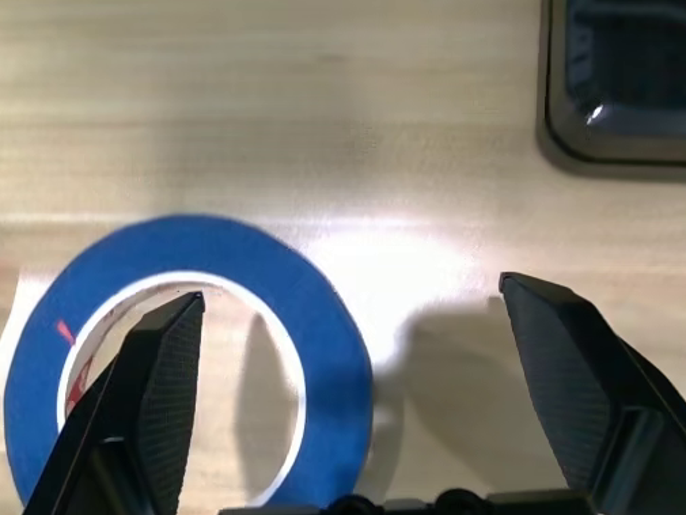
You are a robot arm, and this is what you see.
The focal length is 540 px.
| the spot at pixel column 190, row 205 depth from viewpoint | 7.6 inches |
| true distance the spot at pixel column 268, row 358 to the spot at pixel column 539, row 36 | 5.9 inches |
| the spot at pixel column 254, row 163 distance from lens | 7.6 inches |
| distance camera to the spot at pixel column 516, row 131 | 7.4 inches |
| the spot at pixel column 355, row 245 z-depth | 7.3 inches |
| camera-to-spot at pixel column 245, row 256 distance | 7.3 inches |
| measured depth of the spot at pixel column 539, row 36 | 7.7 inches |
